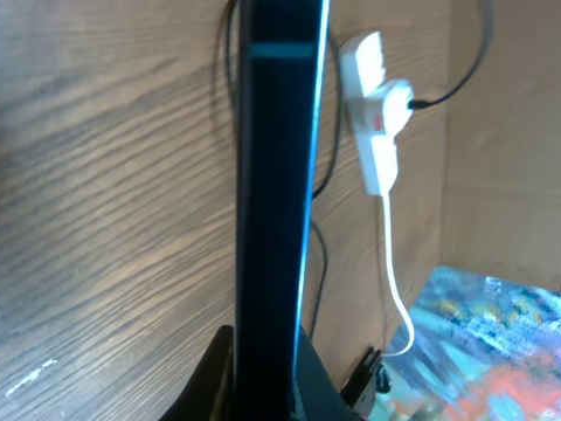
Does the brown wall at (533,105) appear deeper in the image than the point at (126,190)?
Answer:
Yes.
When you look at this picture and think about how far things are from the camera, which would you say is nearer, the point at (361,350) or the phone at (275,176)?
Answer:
The phone at (275,176).
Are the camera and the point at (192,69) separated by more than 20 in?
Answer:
No.
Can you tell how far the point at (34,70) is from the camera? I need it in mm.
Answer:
~182 mm.
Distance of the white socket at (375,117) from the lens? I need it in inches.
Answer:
~17.2 in.
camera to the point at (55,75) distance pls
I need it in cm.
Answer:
~19.1 cm.
